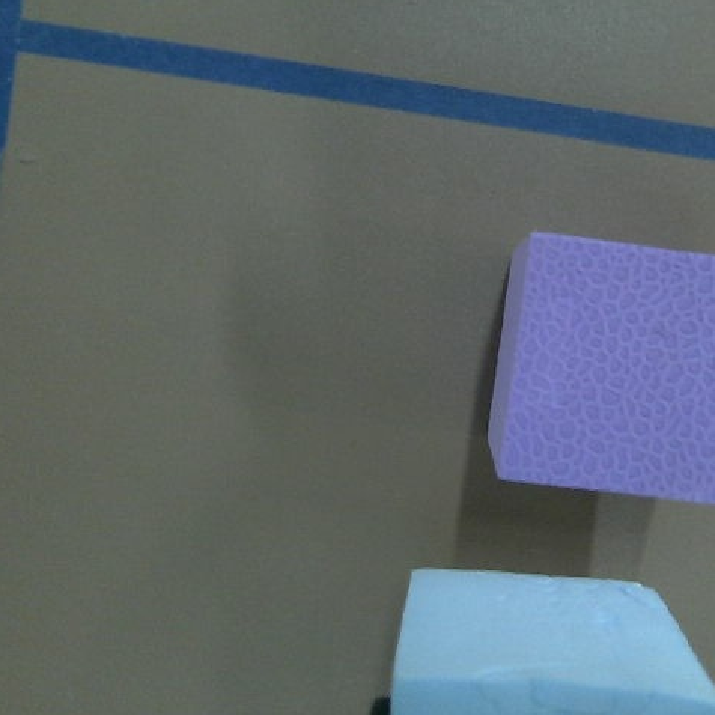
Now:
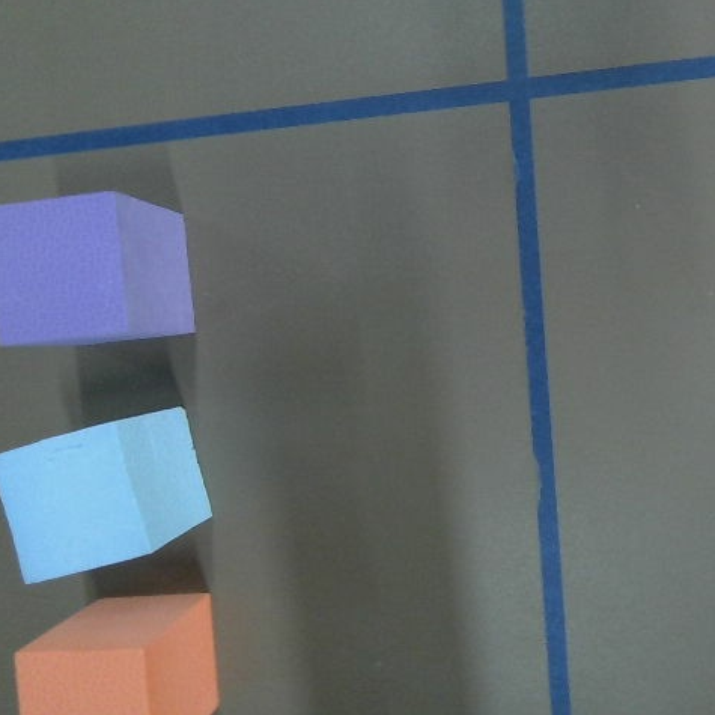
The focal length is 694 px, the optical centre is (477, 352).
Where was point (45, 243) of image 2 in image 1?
[635, 322]
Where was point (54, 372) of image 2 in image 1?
[424, 466]
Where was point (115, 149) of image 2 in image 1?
[611, 148]
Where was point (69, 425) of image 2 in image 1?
[428, 551]
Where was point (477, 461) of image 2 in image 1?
out of view
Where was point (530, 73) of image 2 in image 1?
out of view
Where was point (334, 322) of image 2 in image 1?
out of view
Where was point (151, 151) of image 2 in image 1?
[667, 166]
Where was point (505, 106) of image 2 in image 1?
out of view
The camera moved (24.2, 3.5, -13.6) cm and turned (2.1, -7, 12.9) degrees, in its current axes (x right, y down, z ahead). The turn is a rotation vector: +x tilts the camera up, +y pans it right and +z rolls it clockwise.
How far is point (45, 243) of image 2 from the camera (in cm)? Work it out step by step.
In image 1: (635, 322)
Lens distortion: small
Without the rotation = (635, 322) rotated by (-2.1, 7, -12.9) degrees = (718, 301)
Parallax in x = 718 - 45 = 673 px
Pixels from centre = 718 - 477 = 241 px
Depth = (focal length · move right - pixels from centre · move ahead) / parallax = (694 · 24.2 - 241 · (-13.6)) / 673 = (16794.8 - (-3277.6)) / 673 = 20072.4 / 673 = 29.8 cm
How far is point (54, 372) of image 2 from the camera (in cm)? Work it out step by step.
In image 1: (424, 466)
Lens distortion: small
Without the rotation = (424, 466) rotated by (-2.1, 7, -12.9) degrees = (538, 492)
Parallax in x = 538 - 54 = 484 px
Pixels from centre = 538 - 477 = 61 px
Depth = (focal length · move right - pixels from centre · move ahead) / parallax = (694 · 24.2 - 61 · (-13.6)) / 484 = (16794.8 - (-829.6)) / 484 = 17624.4 / 484 = 36.4 cm
